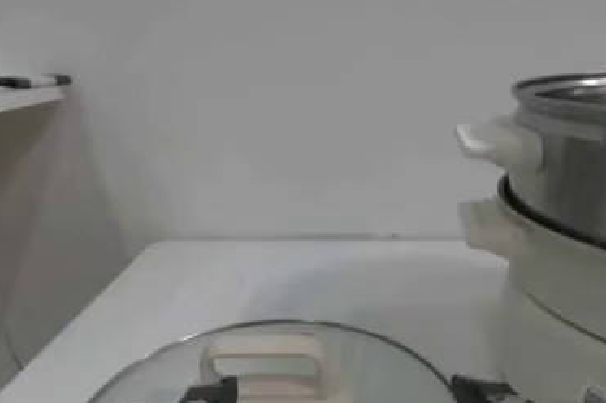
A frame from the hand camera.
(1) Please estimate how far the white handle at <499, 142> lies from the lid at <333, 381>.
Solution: 19.1 cm
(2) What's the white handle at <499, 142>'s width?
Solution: 4.8 cm
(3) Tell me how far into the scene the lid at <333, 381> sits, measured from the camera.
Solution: 37.0 cm
